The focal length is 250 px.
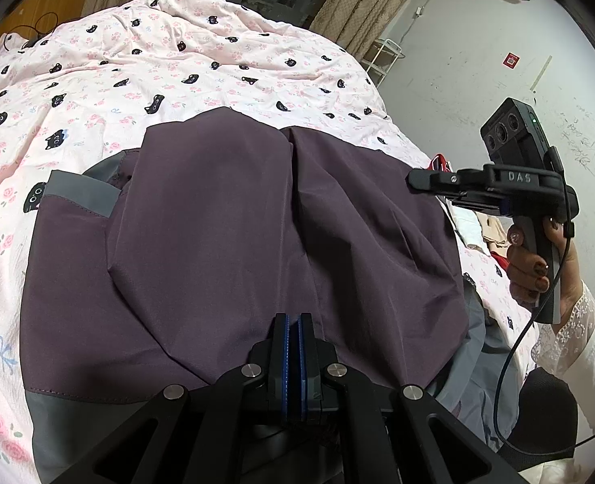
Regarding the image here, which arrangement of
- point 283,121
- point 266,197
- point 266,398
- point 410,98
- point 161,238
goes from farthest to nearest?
point 410,98 > point 283,121 > point 266,197 > point 161,238 > point 266,398

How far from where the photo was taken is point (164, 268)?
0.302 feet

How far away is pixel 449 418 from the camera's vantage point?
0.154 feet

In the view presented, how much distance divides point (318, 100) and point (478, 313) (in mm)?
535

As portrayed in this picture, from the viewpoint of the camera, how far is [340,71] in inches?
24.94

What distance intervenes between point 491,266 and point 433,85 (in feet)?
5.142

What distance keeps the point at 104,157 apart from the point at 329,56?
74.8 centimetres

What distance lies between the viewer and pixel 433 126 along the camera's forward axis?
1351 millimetres

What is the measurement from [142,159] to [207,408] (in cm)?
10.6

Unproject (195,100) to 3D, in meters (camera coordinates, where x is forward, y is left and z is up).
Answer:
(0.284, 0.138, 0.199)

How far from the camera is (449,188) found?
0.573 feet

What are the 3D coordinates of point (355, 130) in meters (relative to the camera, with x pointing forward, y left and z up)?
(0.465, -0.120, 0.229)

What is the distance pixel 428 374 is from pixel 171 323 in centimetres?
13.6

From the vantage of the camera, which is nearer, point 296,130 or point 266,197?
point 266,197

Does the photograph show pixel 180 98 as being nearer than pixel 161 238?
No

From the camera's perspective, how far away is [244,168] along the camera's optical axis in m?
0.126

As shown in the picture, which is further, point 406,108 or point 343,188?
point 406,108

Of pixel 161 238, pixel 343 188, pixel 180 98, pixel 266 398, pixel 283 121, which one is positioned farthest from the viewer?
pixel 283 121

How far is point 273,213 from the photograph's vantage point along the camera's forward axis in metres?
0.131

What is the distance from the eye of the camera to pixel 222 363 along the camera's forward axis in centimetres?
9.0

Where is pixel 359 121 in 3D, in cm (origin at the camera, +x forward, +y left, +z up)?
(55.7, -15.7, 30.2)

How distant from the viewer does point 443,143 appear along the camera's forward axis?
1.313m

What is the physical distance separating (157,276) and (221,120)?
93mm
